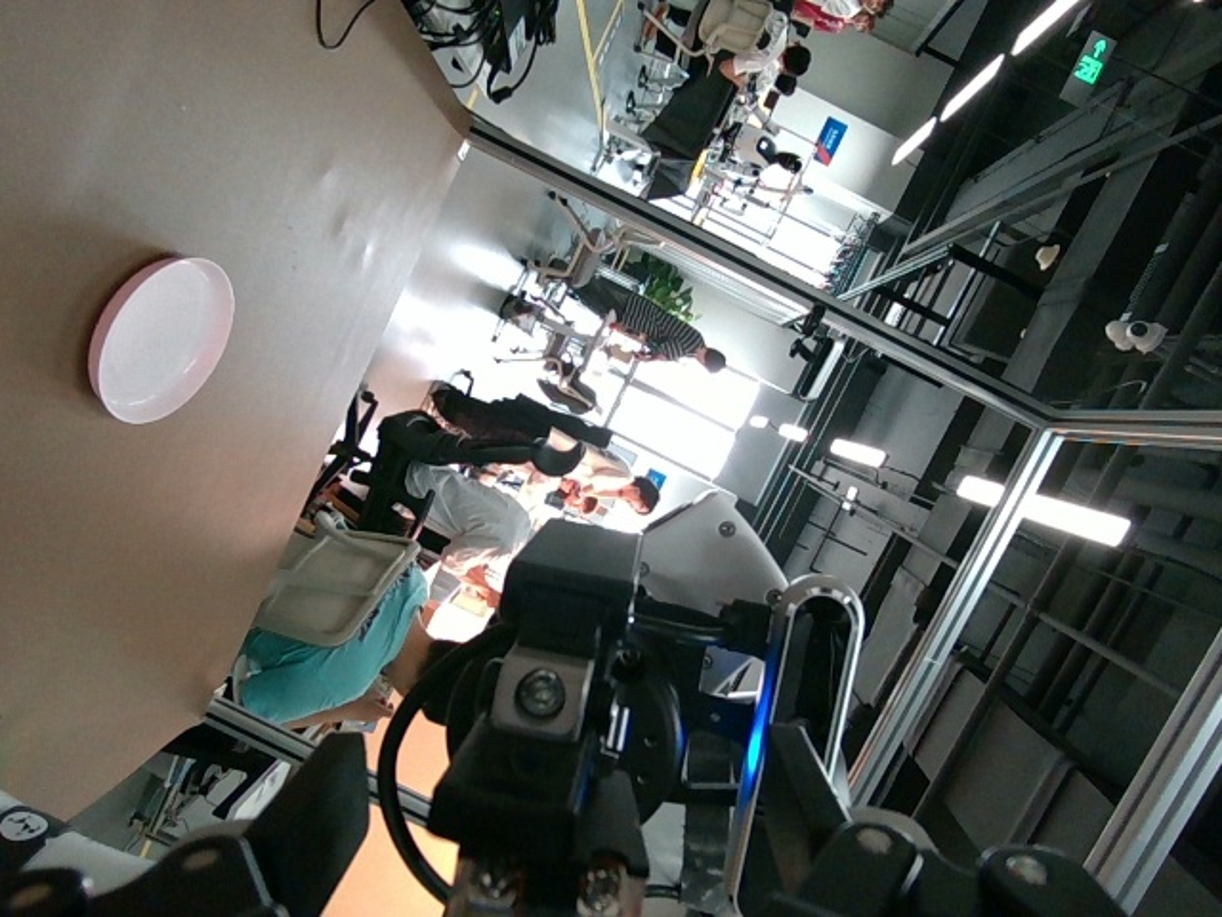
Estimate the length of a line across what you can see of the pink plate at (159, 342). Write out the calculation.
Actual span ≈ 17.6 cm
Opposite edges: (113, 415), (206, 259)
Span in pixels = sqrt((206 - 113)^2 + (415 - 259)^2) = 182 px
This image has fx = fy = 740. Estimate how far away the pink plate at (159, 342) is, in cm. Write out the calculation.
Distance from the camera = focal length * actual span / span in pixels = 740 * 17.6 / 182 = 71.6 cm
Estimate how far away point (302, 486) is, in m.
1.263
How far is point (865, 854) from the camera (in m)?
0.103
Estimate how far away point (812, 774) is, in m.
0.128
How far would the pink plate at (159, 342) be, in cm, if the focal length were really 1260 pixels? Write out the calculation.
Distance from the camera = focal length * actual span / span in pixels = 1260 * 17.6 / 182 = 121.8 cm
